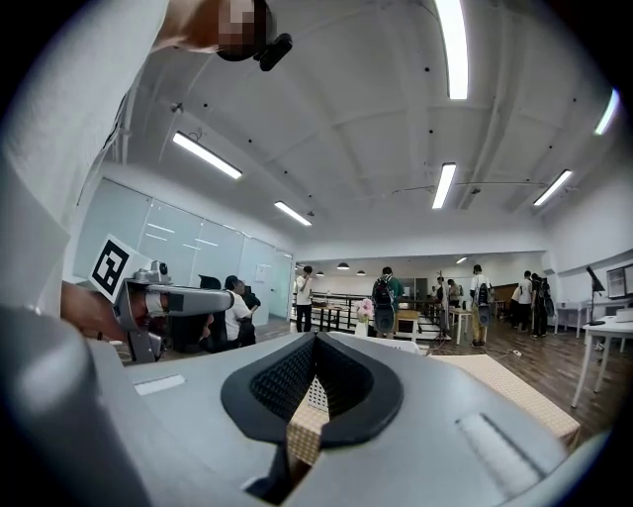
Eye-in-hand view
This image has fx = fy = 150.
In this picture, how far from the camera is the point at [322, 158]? 2722 millimetres.
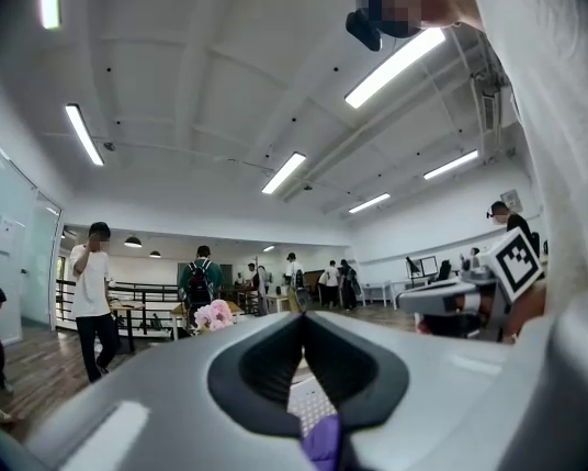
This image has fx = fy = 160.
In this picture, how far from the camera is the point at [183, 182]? 3246 millimetres.
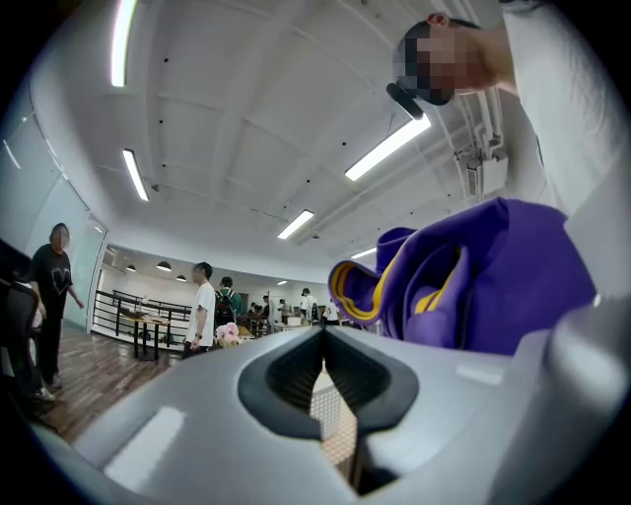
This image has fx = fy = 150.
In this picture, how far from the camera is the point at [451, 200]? 2797 millimetres.
